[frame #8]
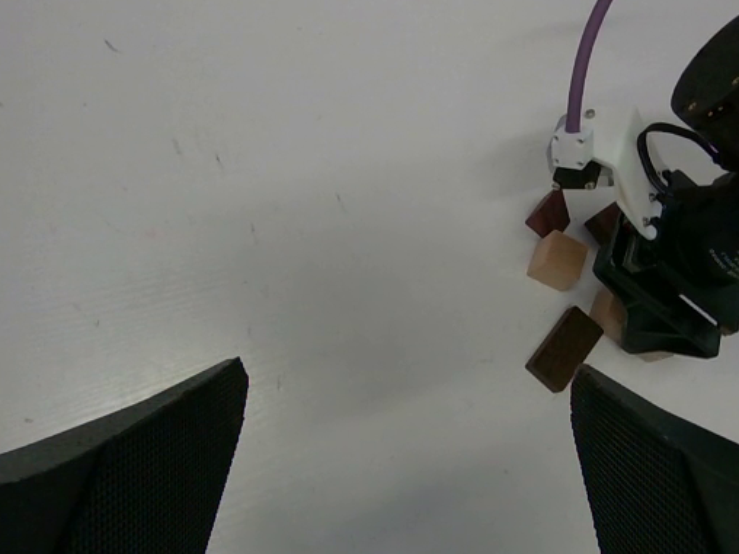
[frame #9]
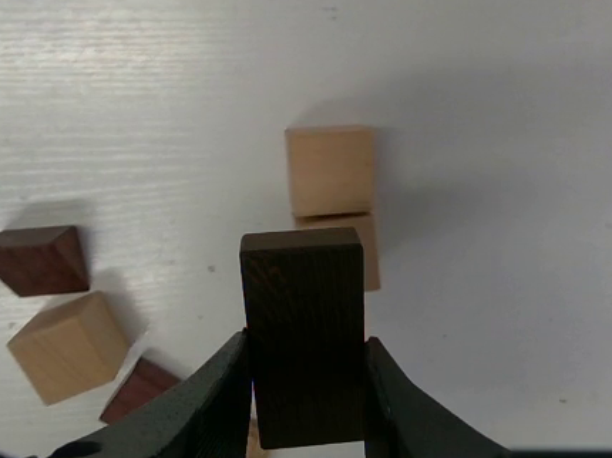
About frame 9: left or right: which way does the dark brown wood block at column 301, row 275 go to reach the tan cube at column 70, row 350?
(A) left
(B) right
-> A
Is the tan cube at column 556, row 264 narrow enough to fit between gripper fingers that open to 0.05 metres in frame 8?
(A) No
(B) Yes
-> B
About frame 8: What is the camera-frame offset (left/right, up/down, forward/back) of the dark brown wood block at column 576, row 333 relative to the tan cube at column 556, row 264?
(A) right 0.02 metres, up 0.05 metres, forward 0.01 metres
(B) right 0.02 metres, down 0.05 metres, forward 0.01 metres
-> B
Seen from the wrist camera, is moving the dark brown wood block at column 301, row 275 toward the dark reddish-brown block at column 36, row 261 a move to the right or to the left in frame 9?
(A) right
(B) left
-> B
